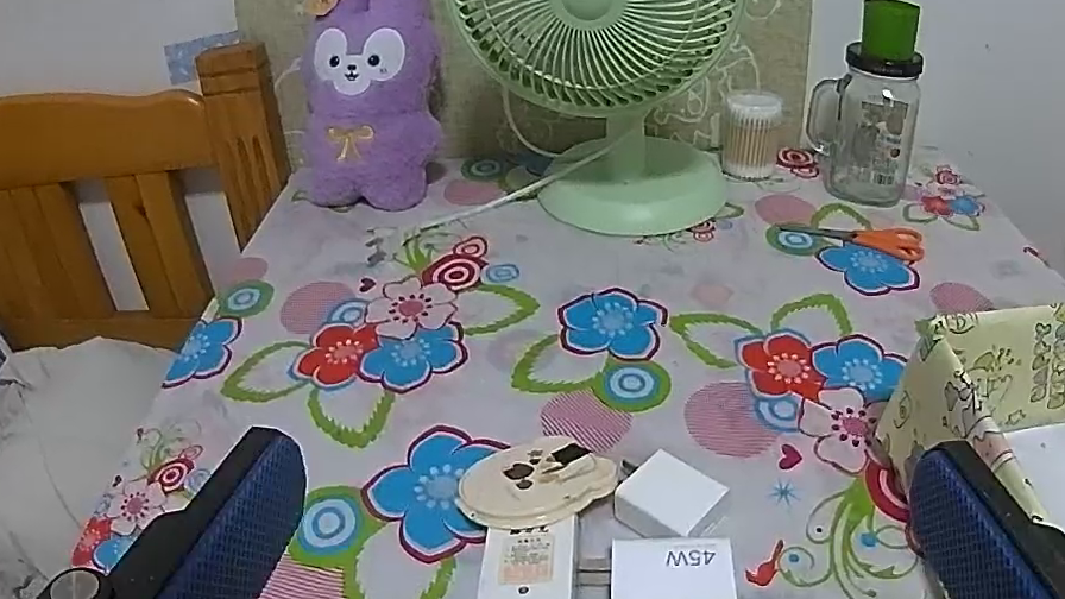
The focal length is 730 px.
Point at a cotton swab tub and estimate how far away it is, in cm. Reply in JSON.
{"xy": [754, 133], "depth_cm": 67.9}
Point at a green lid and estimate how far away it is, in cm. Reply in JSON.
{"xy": [889, 31], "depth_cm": 58.0}
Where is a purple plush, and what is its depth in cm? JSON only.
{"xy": [371, 109], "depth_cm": 61.6}
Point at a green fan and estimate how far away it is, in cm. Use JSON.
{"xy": [597, 14], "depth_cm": 47.8}
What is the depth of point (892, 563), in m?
0.320
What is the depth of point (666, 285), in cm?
54.1
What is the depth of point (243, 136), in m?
0.671
